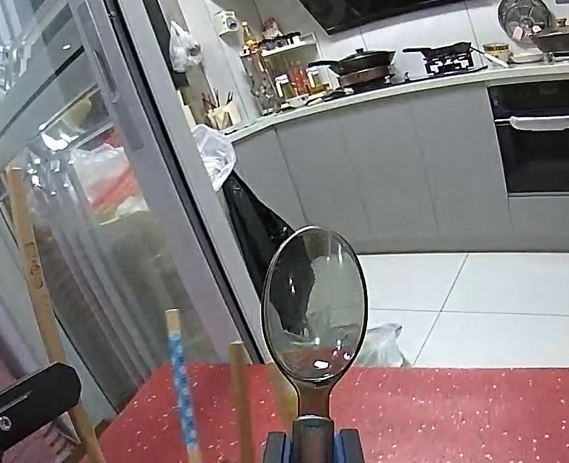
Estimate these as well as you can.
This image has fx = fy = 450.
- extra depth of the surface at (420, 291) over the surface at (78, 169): 0.99 meters
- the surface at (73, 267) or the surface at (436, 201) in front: the surface at (73, 267)
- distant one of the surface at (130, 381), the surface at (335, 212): the surface at (335, 212)
